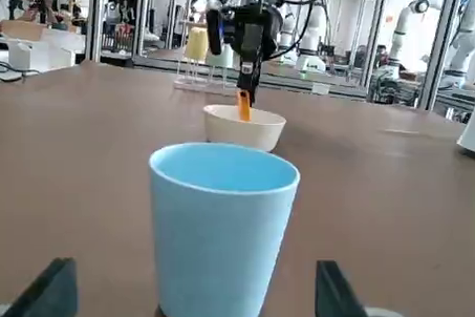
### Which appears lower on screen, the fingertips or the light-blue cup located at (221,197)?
The fingertips.

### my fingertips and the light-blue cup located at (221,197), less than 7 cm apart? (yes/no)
Yes.

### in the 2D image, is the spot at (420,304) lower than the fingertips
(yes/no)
Yes.

